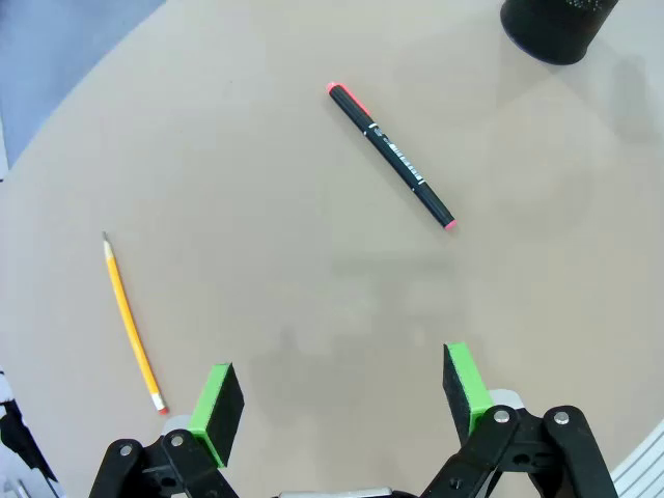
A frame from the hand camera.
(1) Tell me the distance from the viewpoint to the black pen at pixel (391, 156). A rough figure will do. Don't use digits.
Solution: twenty-five centimetres
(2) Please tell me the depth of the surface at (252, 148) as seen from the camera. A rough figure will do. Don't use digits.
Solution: twenty-seven centimetres
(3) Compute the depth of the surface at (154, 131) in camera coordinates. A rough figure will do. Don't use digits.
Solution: twenty-nine centimetres
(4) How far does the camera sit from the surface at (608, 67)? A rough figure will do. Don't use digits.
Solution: twenty-three centimetres
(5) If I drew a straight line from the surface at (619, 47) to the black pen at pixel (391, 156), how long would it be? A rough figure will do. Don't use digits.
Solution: twenty-five centimetres
